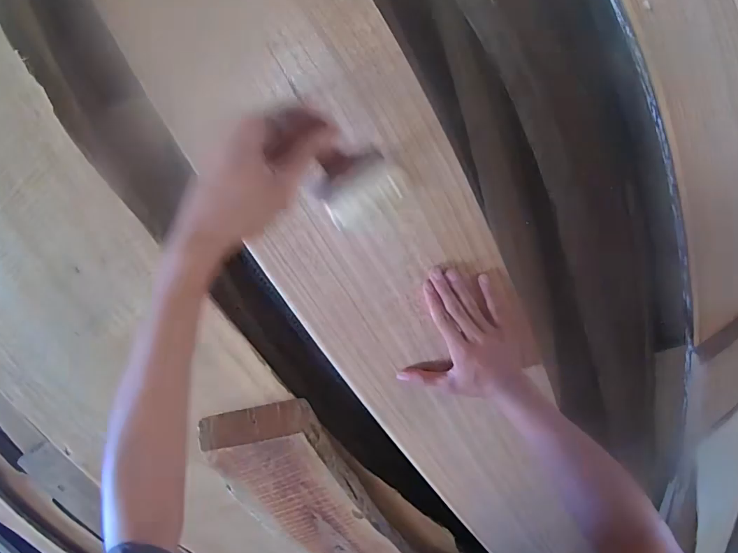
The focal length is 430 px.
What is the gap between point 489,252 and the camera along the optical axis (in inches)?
18.69

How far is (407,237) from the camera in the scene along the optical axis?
0.46 meters

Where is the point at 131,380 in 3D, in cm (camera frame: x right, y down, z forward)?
(-16.7, 7.0, 26.3)

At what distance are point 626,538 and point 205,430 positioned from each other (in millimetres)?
551

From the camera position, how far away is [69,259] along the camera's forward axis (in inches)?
17.52

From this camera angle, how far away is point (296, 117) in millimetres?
284

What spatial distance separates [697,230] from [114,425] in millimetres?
677

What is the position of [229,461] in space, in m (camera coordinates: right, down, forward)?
(-0.200, 0.259, 0.549)

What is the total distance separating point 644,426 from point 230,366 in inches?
34.06

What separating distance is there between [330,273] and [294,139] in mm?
199

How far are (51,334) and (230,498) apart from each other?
14.90 inches

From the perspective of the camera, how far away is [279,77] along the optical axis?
0.38 m

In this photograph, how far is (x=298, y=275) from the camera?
46.2 cm

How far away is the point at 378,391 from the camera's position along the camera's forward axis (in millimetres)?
536

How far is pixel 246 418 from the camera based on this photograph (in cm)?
57.5

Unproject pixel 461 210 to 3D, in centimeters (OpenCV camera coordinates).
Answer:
(9.9, -7.1, 45.2)

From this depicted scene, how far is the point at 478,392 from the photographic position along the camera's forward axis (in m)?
0.50
